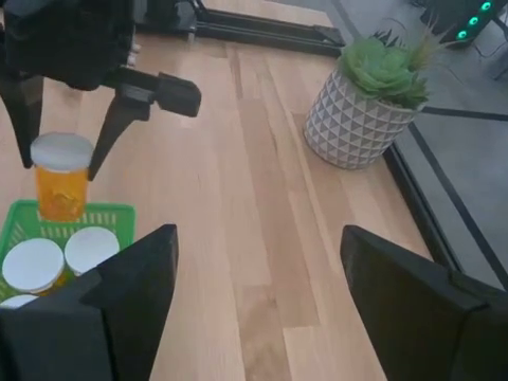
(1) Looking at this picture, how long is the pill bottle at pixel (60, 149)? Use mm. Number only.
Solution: 74
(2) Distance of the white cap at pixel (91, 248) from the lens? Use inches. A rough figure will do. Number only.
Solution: 12
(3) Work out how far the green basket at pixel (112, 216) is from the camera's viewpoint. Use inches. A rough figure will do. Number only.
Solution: 14
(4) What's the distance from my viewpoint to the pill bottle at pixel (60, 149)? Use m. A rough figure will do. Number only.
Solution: 0.26
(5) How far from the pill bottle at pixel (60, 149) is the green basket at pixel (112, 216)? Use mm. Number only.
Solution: 107
